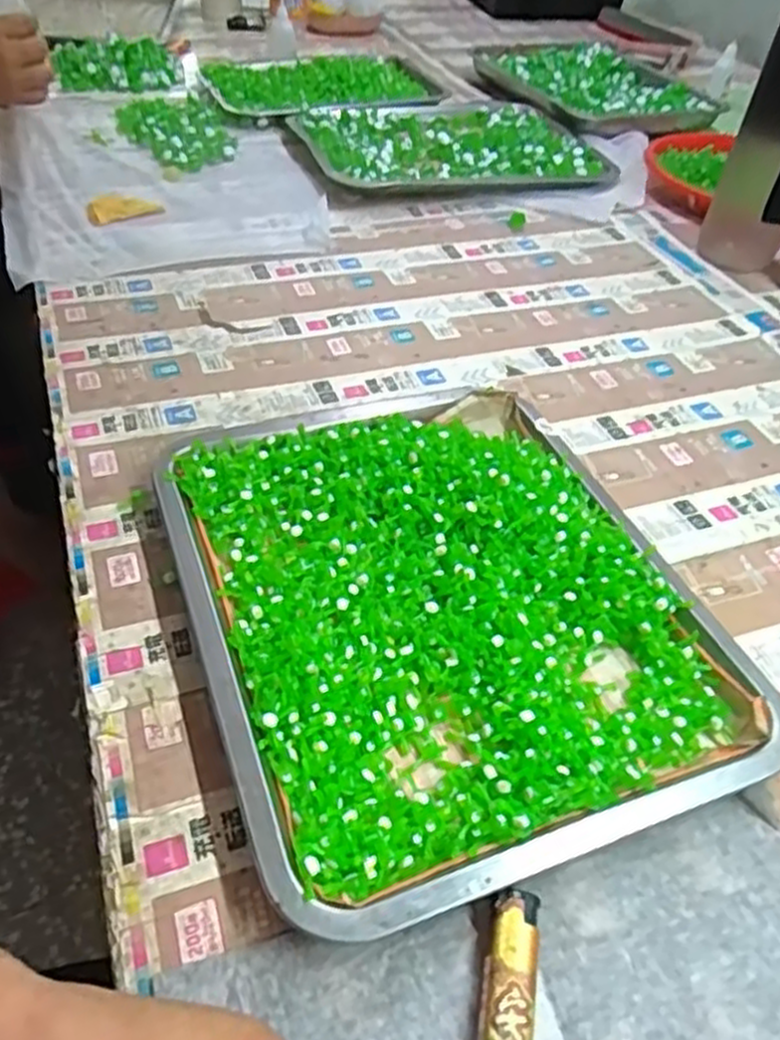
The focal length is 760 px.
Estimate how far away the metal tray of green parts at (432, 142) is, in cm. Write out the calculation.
Edges: (310, 155), (596, 148)
Physical span ~ 34.8 cm
Span in pixels = sqrt((596 - 310)**2 + (155 - 148)**2) = 286 px
Distance = focal length * physical span / span in pixels = 760 * 34.8 / 286 = 92.5 cm
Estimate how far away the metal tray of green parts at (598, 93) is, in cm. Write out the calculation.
Edges: (474, 53), (721, 109)
Physical span ~ 36.2 cm
Span in pixels = sqrt((721 - 474)**2 + (109 - 53)**2) = 253 px
Distance = focal length * physical span / span in pixels = 760 * 36.2 / 253 = 108.7 cm
